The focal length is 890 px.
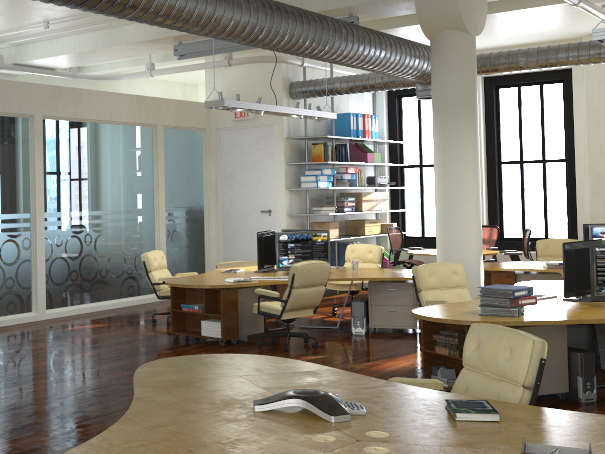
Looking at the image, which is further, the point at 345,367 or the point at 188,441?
the point at 345,367

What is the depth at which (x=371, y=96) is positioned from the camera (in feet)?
61.6

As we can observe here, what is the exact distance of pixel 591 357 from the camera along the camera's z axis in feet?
27.1

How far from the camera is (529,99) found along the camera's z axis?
78.4ft

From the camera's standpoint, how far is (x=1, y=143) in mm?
12019

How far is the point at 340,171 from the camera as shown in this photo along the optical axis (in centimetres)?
1650

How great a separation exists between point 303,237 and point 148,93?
8.71 metres

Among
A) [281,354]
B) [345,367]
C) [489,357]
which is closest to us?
[489,357]

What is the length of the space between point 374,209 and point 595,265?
8.83 metres

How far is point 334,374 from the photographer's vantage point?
534 cm

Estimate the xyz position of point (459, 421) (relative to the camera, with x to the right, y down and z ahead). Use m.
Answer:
(0.68, 0.87, 4.34)

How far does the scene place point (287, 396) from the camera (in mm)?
4398

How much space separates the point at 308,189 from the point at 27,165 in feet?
17.0

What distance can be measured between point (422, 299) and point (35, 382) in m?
4.12

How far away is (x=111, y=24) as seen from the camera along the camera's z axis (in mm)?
13126

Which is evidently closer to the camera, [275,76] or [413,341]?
[413,341]

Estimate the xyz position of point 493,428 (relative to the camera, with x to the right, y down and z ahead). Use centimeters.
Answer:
(80, 87, 423)

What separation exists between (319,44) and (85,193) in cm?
525

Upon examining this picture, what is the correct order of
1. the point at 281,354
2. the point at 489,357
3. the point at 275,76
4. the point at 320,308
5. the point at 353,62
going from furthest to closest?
the point at 275,76 > the point at 320,308 > the point at 353,62 > the point at 281,354 > the point at 489,357

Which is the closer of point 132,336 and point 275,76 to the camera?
point 132,336

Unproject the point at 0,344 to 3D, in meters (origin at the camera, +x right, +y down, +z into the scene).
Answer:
(-3.66, 1.47, 10.50)

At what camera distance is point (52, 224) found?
12941 millimetres

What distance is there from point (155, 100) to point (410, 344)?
6460 millimetres
